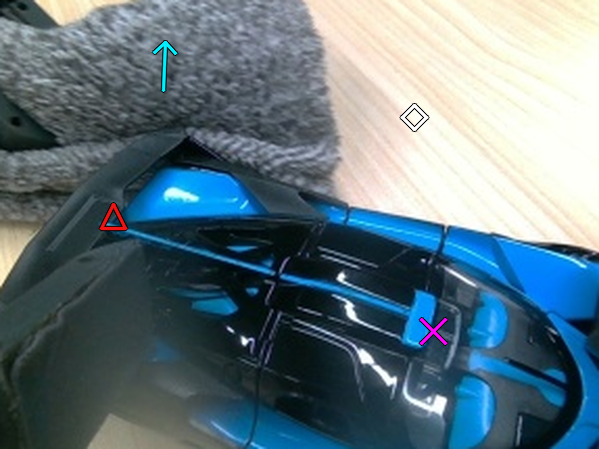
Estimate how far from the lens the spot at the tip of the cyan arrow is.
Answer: Its depth is about 123 millimeters.
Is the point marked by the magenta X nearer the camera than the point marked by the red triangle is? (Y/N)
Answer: Y.
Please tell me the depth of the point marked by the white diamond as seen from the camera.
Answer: 168 millimeters, roughly.
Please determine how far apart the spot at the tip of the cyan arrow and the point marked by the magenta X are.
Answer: Close to 99 millimeters.
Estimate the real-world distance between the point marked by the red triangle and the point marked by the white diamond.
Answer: About 112 millimeters.
